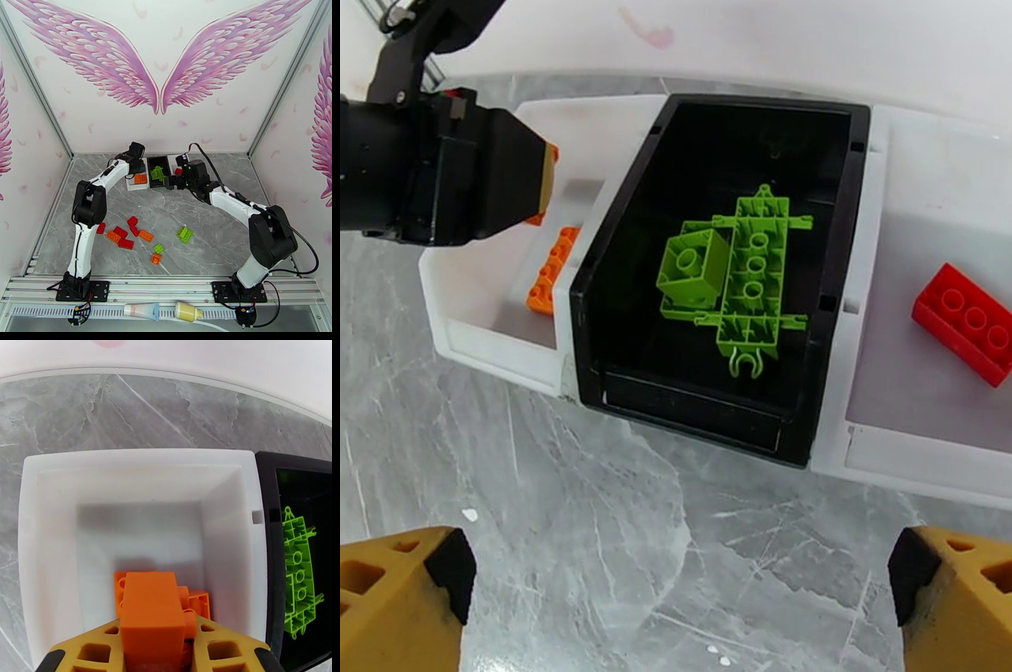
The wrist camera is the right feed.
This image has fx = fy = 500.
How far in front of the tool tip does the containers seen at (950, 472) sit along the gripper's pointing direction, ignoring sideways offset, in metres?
0.073 metres

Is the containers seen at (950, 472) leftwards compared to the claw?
no

